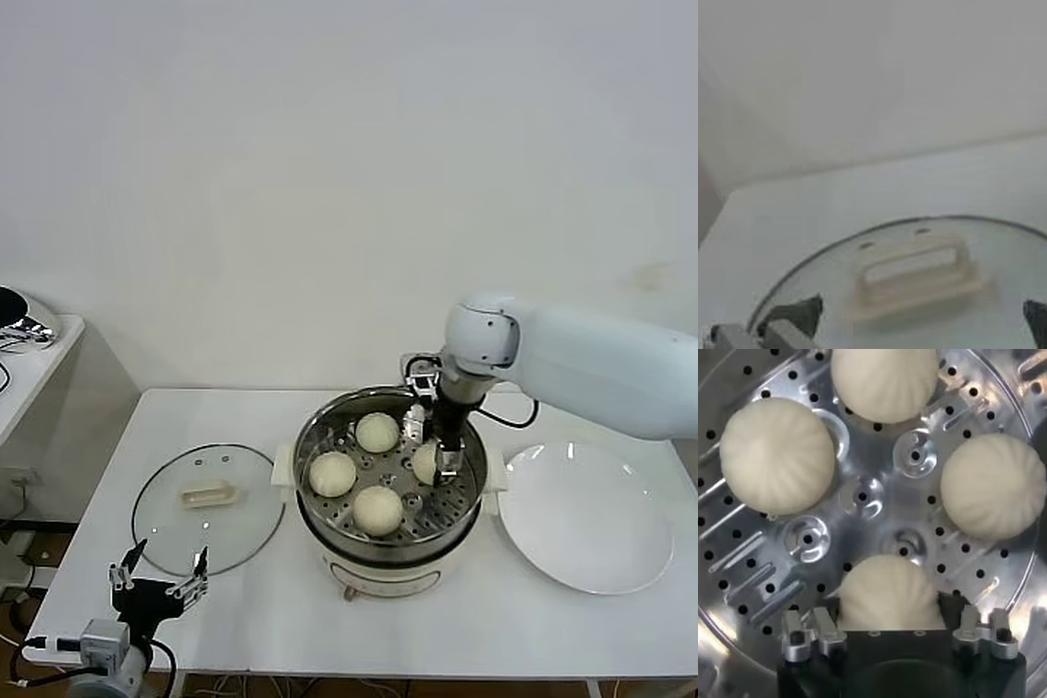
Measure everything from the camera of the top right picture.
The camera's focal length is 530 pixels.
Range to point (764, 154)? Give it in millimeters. 686mm
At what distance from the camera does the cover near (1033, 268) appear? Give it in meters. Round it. 0.43m
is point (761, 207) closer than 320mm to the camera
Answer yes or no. No
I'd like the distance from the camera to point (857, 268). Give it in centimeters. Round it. 38cm
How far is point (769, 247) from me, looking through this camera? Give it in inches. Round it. 21in
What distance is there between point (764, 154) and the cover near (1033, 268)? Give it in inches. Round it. 15in
